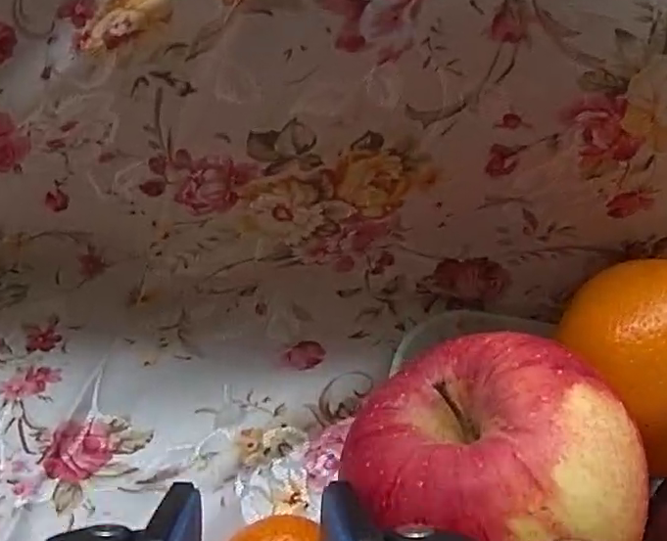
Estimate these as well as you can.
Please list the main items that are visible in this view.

Apple, oranges or similar orange fruit, floral covering, dark gripper fingers

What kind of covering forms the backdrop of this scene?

The backdrop is a pale covering with a printed floral pattern.

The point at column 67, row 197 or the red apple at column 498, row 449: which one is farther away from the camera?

The point at column 67, row 197

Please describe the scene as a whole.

A red apple with a yellowish patch sits at the lower right, with a round orange fruit partly visible beside it. Another orange item is partly visible at the bottom edge, between two dark gripper fingers. A pale covering printed with flowers fills most of the background, and part of it lies in shadow.

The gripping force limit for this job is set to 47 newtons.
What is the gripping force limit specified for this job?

The gripping force limit is 47 newtons.

